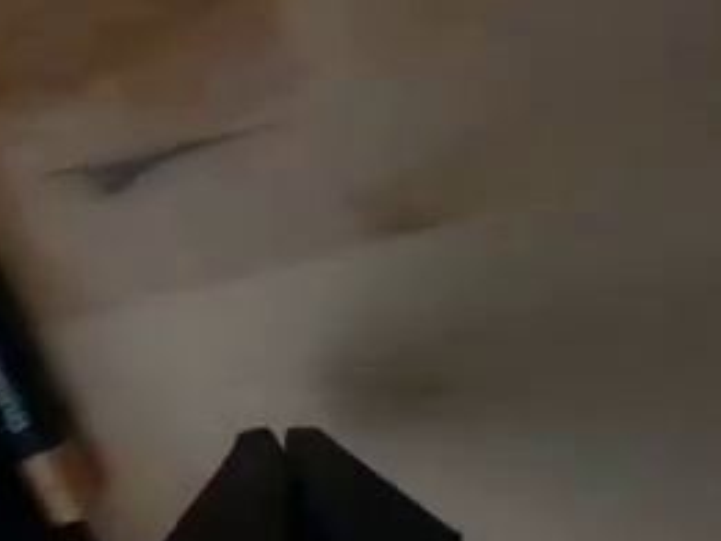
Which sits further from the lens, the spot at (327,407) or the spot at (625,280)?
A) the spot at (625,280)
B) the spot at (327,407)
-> B
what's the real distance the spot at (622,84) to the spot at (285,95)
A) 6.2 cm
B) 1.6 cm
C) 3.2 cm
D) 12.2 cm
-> C
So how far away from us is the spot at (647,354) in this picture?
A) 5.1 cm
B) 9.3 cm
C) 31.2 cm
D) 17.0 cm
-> B
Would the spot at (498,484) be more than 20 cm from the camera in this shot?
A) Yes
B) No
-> B
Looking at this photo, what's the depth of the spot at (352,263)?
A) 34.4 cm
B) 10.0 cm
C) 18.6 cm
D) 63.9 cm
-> B
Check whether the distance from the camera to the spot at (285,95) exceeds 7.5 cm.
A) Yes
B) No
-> A
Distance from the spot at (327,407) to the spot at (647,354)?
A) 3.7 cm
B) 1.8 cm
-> A
